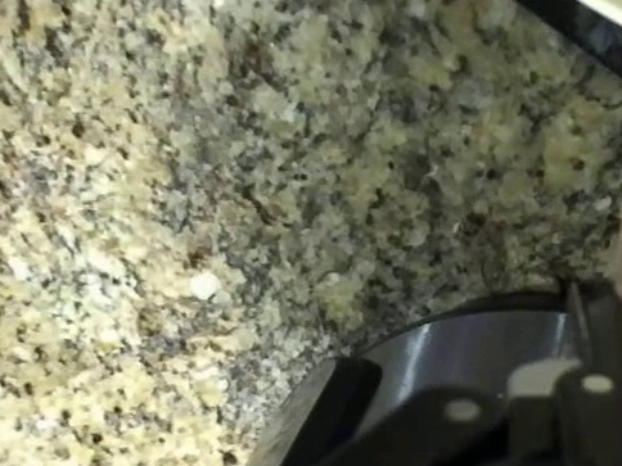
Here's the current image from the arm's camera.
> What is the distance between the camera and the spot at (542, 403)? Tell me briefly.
Depth: 12.7 cm.
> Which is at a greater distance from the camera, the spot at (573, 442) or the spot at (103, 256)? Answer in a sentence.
The spot at (103, 256) lies farther out.
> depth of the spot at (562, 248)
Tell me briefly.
Maybe 38.3 cm.
